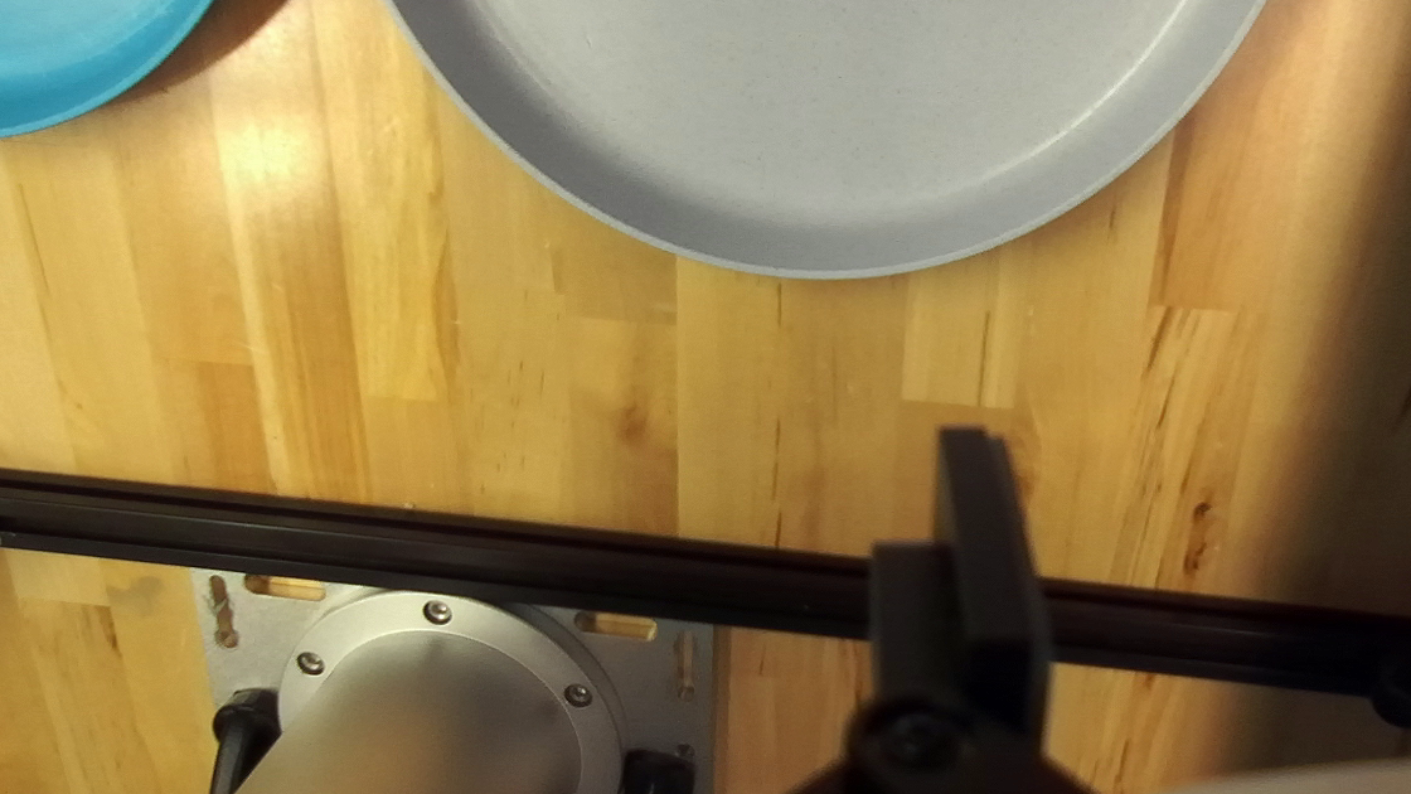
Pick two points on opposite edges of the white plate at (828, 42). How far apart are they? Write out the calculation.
True size ≈ 21.4 cm
Edges: (423, 51), (1231, 51)
Size in the image = 1231 - 423 = 808 px
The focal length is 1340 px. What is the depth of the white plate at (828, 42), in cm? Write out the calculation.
Distance from the camera = focal length × true size / size in the image = 1340 × 21.4 / 808 = 35.5 cm
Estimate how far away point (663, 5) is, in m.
0.367
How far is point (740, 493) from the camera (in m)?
0.438
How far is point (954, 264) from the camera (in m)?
0.395
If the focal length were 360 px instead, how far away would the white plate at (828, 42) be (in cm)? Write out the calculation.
Distance from the camera = focal length × true size / size in the image = 360 × 21.4 / 808 = 9.5 cm
